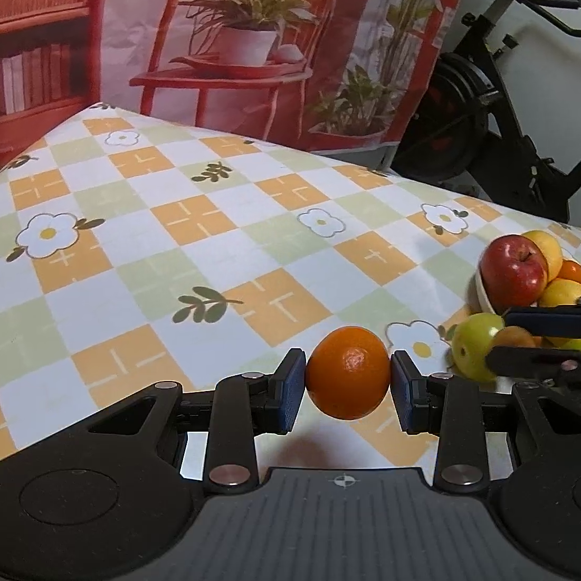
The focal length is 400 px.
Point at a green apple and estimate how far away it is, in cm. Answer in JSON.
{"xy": [472, 338], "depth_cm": 24.5}
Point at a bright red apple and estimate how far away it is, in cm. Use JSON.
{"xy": [513, 267], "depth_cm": 28.9}
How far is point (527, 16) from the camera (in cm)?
119.0
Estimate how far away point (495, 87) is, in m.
1.157
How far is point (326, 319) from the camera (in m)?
0.268
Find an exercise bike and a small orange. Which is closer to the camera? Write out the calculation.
Exercise bike: at (448, 138), depth ≈ 132.2 cm
Small orange: at (349, 374), depth ≈ 14.3 cm
Compare the depths: 14.3 < 132.2
Answer: small orange
